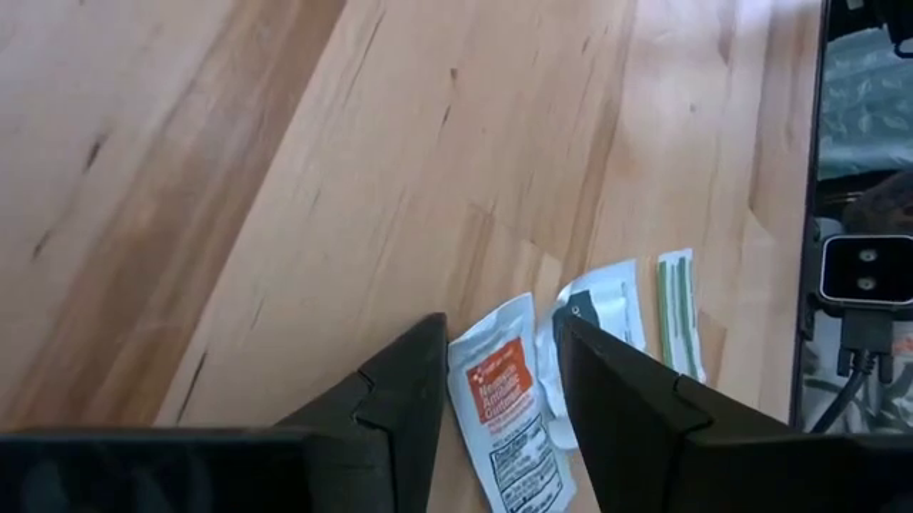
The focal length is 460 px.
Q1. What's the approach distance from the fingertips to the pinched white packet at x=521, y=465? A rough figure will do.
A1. roughly 6 mm

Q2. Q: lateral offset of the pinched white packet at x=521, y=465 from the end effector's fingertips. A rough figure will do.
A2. right 7 mm

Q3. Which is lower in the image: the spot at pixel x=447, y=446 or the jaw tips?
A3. the spot at pixel x=447, y=446

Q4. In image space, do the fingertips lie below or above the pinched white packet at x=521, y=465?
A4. above

